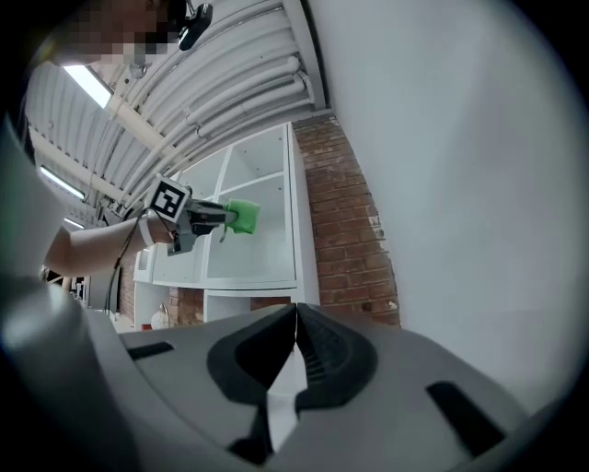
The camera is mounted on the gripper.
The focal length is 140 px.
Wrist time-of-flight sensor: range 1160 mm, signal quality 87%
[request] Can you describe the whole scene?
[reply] This is an indoor space with a ribbed white ceiling, pipes and strip lights. A person is holding a gripper with a green cloth near a white shelving unit, and there is brick behind it and a plain pale surface on the right. The dark jaws of another gripper are at the bottom of the view.
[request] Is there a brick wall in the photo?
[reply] Yes, part of a brick wall is visible.
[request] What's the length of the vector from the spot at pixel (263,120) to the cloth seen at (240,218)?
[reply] 1242 mm
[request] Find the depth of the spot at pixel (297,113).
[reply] 1095 mm
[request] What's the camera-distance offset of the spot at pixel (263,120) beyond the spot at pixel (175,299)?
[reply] 269 mm
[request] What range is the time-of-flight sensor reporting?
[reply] The sensor is reporting a range of 1160 mm.
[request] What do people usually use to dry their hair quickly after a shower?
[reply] A hair dryer.
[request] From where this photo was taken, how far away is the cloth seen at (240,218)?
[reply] 344 mm
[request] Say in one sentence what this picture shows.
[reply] A person uses a hand-held gripper to hold a green cloth in front of a white shelving unit, seen from the camera on another gripper.
